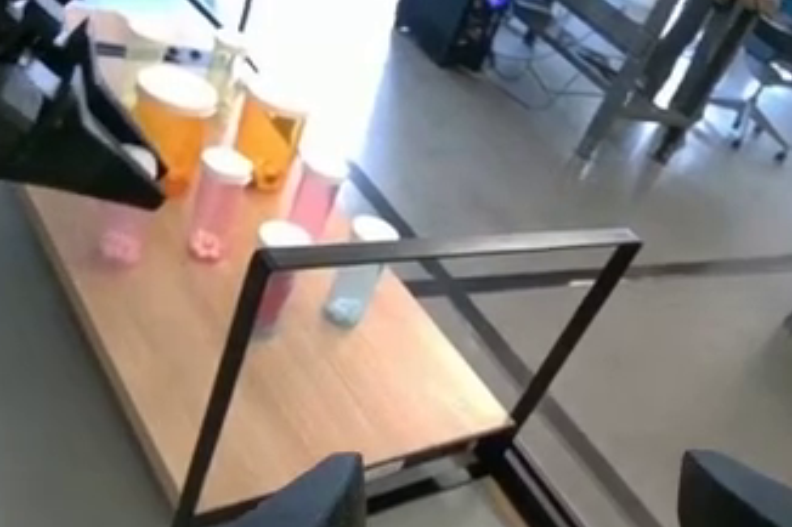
Input: Where's the white cap seen at (166,83) relative to the claw, left or right? Tell me briefly.
Output: Left, I think.
Input: In the tool frame, what's the up-or-down component of the offset to the white cap seen at (166,83) from the tool axis? (in centimetres) Answer in a sentence.
Output: Nudge it 4.5 cm up.
Input: How far must you still advance to be level with the white cap seen at (166,83)? (in centimetres) Tell me briefly.
Output: About 38.2 cm, forward only.
